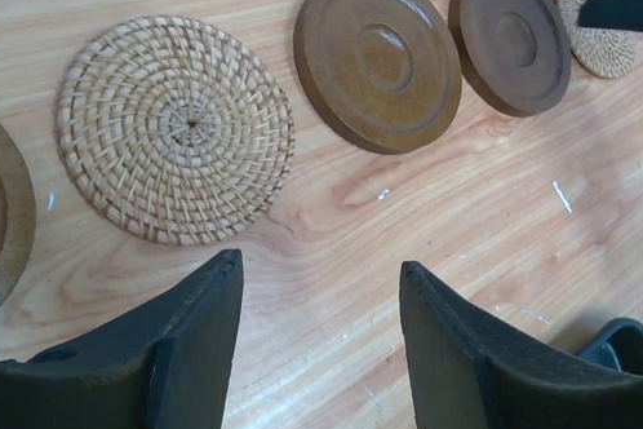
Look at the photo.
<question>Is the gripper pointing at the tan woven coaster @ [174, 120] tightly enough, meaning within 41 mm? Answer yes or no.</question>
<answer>No.</answer>
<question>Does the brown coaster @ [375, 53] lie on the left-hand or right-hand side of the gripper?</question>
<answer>Right.</answer>
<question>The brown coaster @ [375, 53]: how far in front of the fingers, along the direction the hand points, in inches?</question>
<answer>6.7 in.</answer>
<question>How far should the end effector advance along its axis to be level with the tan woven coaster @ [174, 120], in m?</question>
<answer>0.092 m.</answer>
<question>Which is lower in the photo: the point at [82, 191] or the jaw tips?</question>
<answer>The jaw tips.</answer>
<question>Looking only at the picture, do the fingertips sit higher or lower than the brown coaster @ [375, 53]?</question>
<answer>Lower.</answer>
